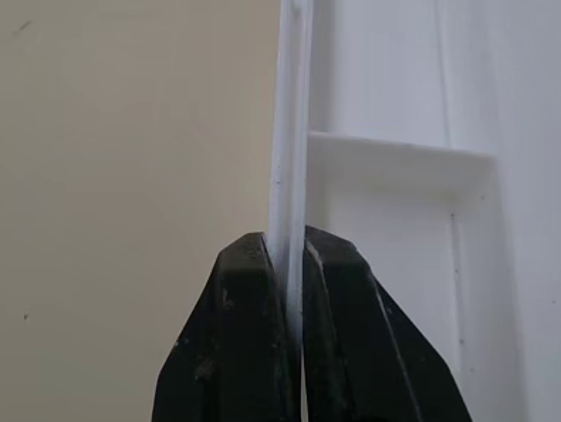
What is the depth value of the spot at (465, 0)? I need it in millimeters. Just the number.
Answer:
165
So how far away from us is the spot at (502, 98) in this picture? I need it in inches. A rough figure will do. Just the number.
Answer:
6
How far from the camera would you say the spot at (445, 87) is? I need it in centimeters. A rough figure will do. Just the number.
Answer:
15
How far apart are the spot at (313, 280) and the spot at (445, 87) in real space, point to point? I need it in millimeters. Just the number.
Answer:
96
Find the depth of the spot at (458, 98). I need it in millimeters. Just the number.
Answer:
152
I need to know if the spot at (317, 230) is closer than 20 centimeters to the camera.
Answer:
Yep.
